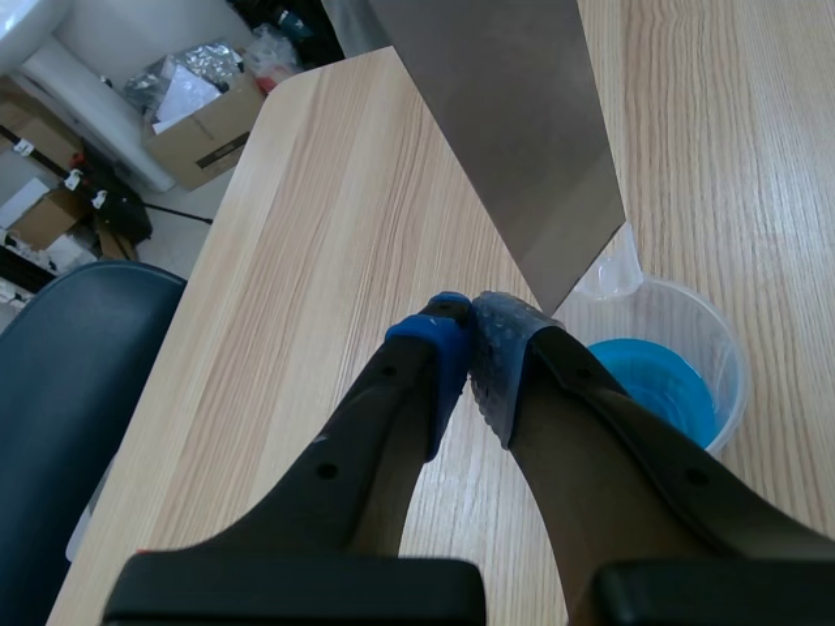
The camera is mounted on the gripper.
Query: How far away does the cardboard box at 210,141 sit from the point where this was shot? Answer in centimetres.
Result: I'd say 190.1 cm.
